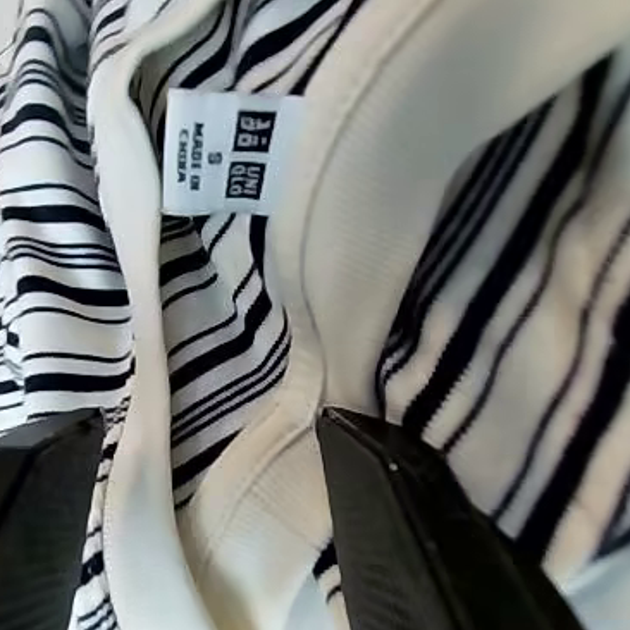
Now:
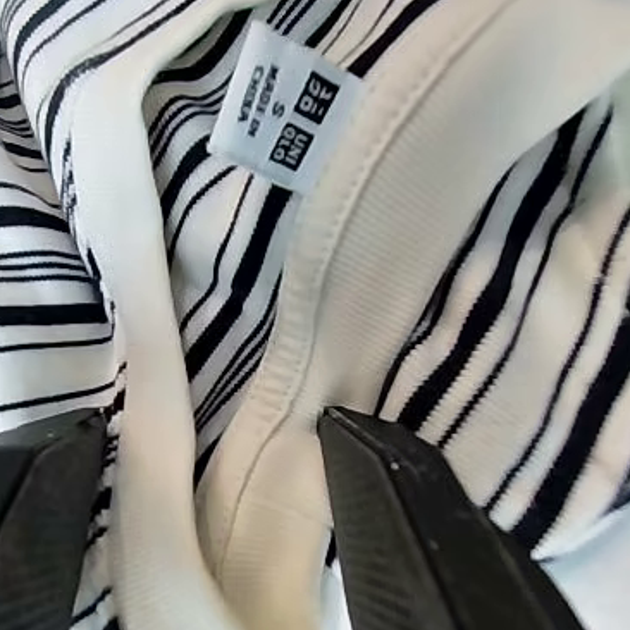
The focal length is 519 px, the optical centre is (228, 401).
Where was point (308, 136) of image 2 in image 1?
moved
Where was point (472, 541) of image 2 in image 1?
on the gripper
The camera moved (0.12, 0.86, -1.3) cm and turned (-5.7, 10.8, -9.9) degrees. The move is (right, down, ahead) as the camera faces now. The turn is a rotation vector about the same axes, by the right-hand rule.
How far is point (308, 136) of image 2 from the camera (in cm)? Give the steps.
In image 1: it moved, so can't triangulate
Depth ≈ 9.6 cm
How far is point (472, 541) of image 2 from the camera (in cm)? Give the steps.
In image 1: it moves with the camera, so can't triangulate
Depth ≈ 6.0 cm
